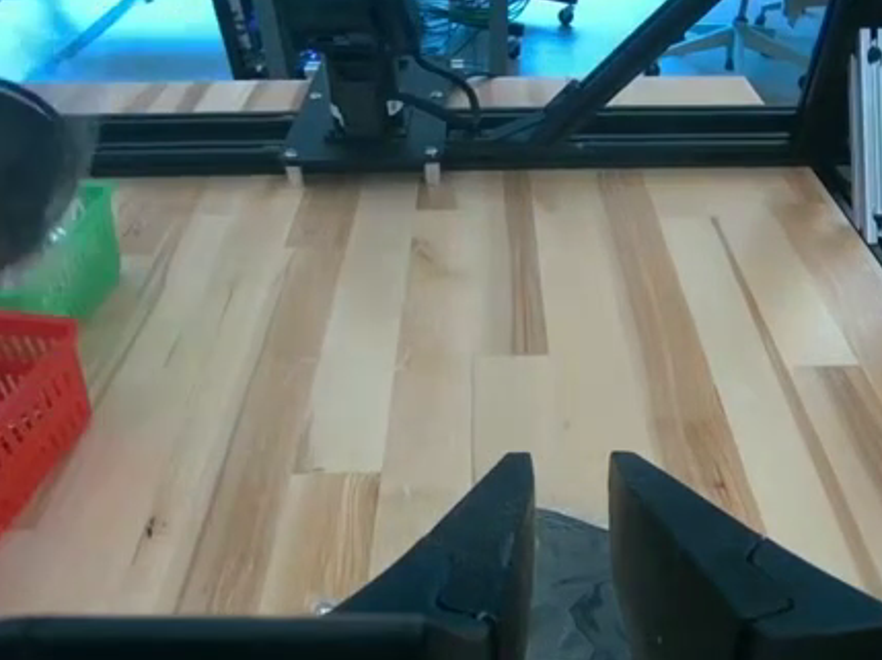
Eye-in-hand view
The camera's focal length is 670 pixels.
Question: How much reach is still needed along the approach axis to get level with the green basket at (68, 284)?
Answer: Looking down the gripper's axis, the fingertips are behind the green basket by 270 mm.

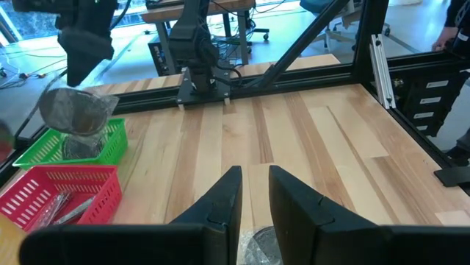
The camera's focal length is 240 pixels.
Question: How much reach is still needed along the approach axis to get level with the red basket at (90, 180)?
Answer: Looking down the gripper's axis, the fingertips are behind the red basket by 222 mm.

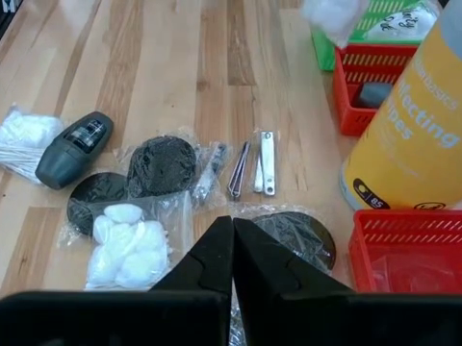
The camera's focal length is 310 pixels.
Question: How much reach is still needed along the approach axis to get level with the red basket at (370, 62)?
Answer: Looking down the gripper's axis, the fingertips are behind the red basket at (370, 62) by 328 mm.

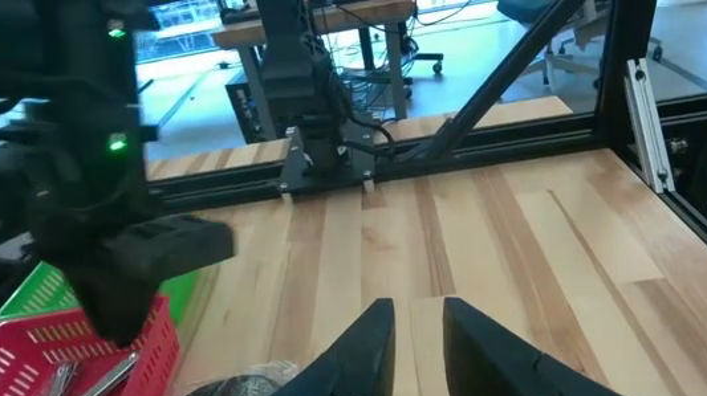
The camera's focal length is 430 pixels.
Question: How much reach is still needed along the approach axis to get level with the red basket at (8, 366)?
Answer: Looking down the gripper's axis, the fingertips are behind the red basket by 201 mm.

